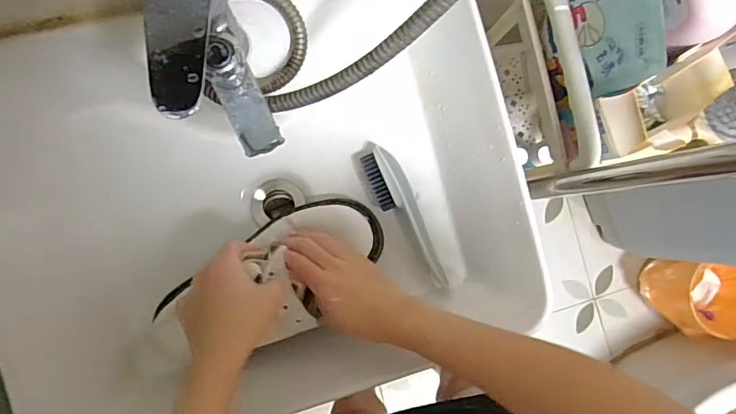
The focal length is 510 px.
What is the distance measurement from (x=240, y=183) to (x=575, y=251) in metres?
0.975

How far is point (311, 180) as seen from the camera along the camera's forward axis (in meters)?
0.567

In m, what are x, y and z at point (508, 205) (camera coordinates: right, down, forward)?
(0.137, -0.001, 0.483)

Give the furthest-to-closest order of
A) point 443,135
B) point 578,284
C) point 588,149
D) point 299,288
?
point 578,284
point 443,135
point 299,288
point 588,149

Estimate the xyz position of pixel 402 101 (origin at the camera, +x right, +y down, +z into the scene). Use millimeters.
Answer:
(39, -117, 561)

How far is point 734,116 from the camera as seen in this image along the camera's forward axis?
0.441 metres

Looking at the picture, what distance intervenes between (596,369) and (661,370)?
3.600 ft

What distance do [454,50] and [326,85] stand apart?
17.9 centimetres

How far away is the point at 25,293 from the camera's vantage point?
1.501 ft

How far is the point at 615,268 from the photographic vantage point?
1.261 m

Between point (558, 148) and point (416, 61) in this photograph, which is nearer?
point (558, 148)

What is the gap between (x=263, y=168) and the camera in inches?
22.14

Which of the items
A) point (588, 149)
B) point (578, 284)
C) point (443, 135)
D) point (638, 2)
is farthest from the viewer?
point (578, 284)

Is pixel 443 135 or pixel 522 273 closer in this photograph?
pixel 522 273

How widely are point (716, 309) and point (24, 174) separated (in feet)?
4.425

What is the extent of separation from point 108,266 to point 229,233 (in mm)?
117

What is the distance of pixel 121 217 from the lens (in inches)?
20.48

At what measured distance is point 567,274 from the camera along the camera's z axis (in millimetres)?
1273

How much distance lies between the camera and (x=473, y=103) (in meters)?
0.491

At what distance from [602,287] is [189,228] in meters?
1.078

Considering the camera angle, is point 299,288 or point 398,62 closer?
point 299,288

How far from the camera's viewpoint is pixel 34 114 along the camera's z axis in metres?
0.456

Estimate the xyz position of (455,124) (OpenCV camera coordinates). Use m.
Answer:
(0.092, -0.086, 0.520)
